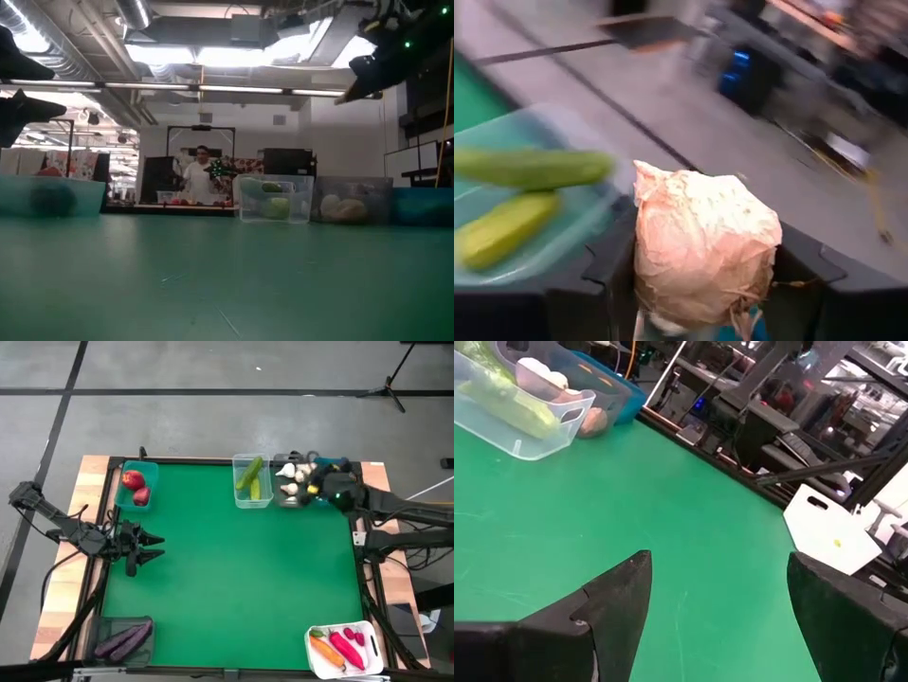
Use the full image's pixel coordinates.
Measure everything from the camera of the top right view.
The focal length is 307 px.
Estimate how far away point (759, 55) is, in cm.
268.1
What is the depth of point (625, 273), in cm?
7.9
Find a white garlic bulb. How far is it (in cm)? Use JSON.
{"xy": [706, 241], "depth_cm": 7.6}
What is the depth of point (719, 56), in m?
2.971
